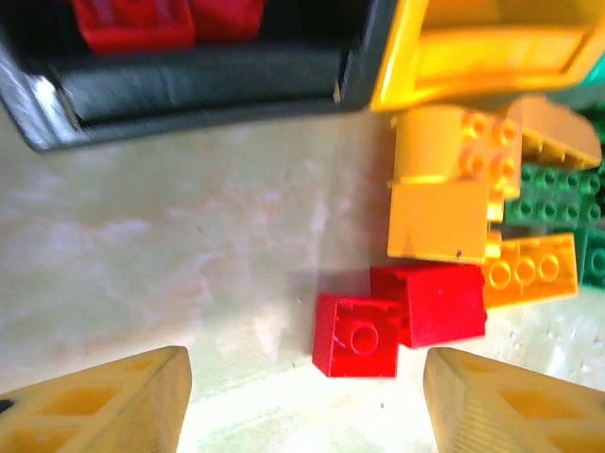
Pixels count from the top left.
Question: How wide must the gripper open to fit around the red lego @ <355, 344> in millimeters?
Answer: About 35mm.

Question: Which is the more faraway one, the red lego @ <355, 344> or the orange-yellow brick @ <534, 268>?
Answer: The orange-yellow brick.

